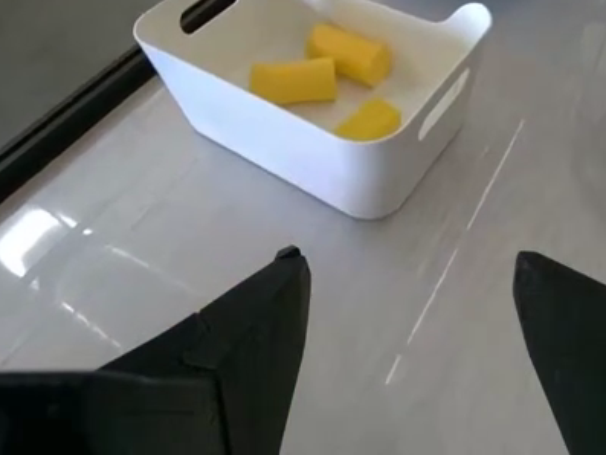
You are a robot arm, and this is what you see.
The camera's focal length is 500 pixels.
> Could you work out how the white bin at column 359, row 174 must move to reach the yellow block at column 362, row 57, in terms of the camera's left/right, up/down and forward/back? Use metres. Count left and down and forward as positive. Format: JSON
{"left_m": 0.000, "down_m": -0.087, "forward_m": 0.086}
> Is the yellow block at column 362, row 57 too wide for a parallel gripper with a 0.01 metres stroke? Format: JSON
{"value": true}
